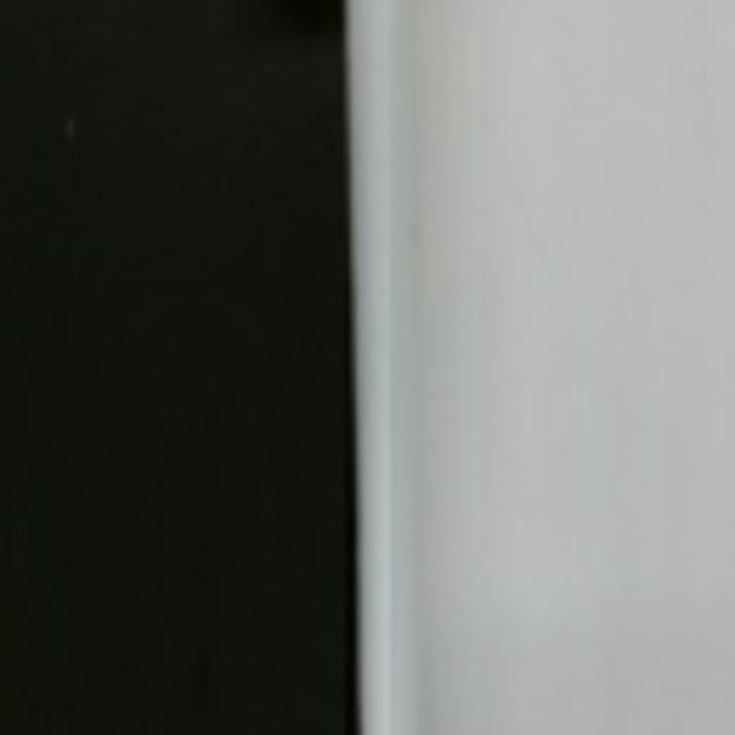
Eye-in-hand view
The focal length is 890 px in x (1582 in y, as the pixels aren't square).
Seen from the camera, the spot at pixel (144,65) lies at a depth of 7.7 inches.
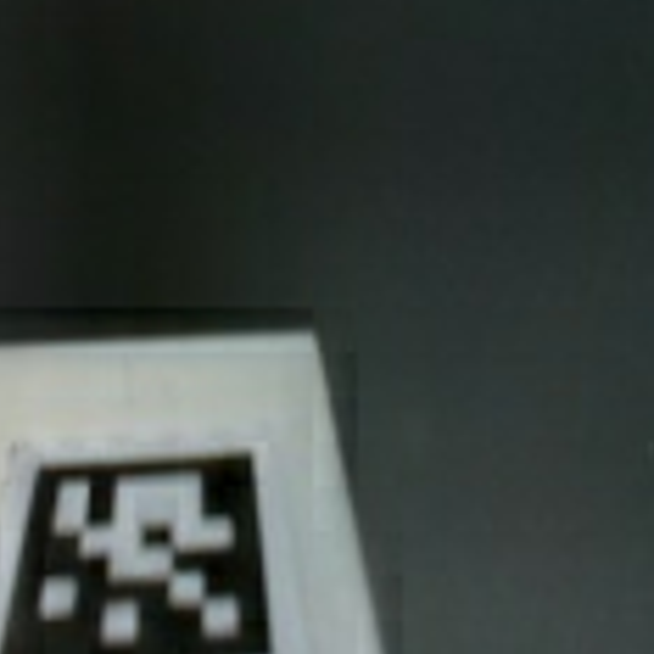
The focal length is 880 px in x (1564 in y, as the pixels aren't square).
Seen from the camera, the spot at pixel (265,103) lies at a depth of 6.4 inches.
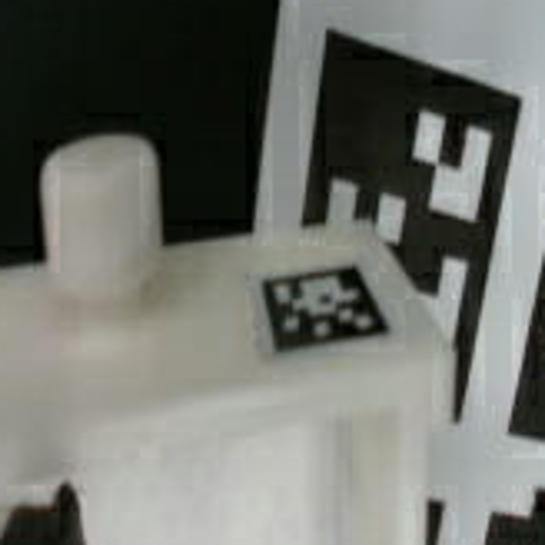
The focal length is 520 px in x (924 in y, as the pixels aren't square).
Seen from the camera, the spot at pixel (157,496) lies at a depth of 5.0 inches.
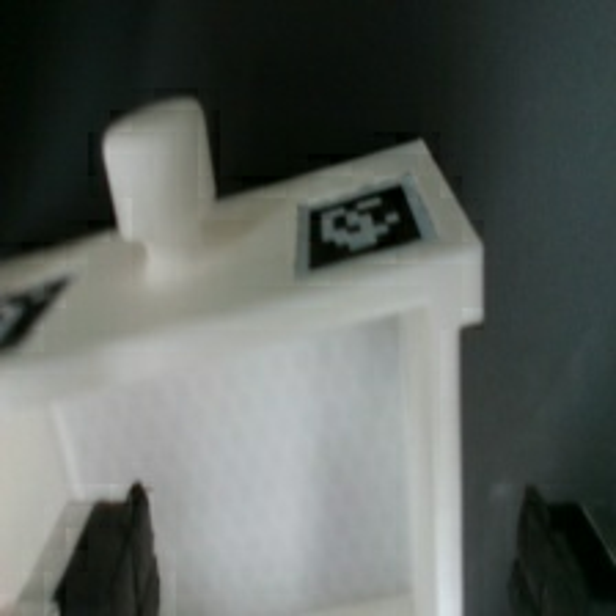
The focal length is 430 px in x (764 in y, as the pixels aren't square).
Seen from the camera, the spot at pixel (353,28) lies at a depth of 4.0 inches.
